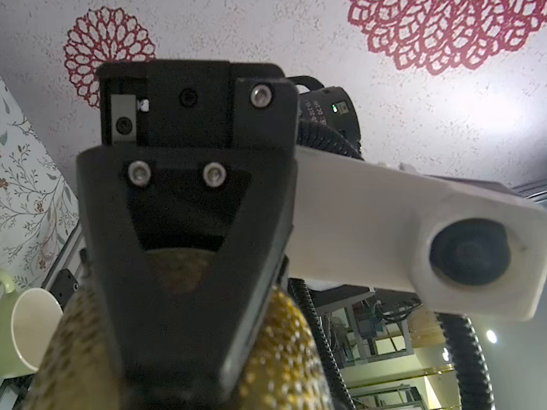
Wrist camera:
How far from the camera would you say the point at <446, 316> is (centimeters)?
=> 14.3 cm.
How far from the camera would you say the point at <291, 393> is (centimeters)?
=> 6.8 cm.
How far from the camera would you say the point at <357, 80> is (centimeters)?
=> 67.3 cm.
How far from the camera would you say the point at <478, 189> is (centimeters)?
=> 13.5 cm.
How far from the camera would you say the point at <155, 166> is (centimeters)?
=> 10.4 cm.
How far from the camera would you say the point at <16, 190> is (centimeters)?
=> 46.9 cm.
